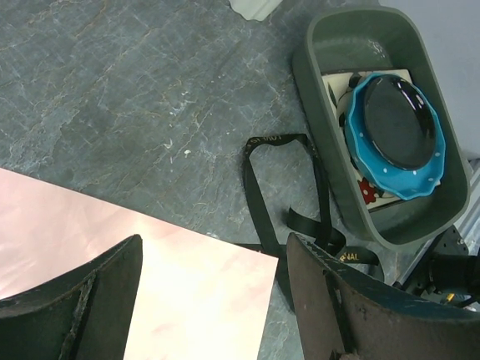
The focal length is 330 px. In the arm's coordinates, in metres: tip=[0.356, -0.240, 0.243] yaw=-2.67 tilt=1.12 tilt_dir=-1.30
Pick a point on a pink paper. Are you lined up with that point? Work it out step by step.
Pink paper: at (18, 230)
Going straight down, the gripper lands at: (134, 256)
Gap right in the picture ≈ -0.113 m
Gap up in the picture ≈ 0.024 m
Picture right, in the arm's axes = (cos(yaw), sin(yaw)) = (cos(-2.67), sin(-2.67)) = (-0.891, -0.454)
Picture up, in the arm's axes = (-sin(yaw), cos(yaw)) = (0.454, -0.891)
Move = gap right * picture right + gap up * picture up = -0.113 * (-0.891, -0.454) + 0.024 * (0.454, -0.891) = (0.112, 0.030) m
Target = tip + move = (0.356, -0.240) + (0.112, 0.030) = (0.468, -0.210) m
Distance to move = sqrt(0.112^2 + 0.030^2) = 0.116 m
Lined up (within 0.02 m)? 0.116 >= 0.02, so no
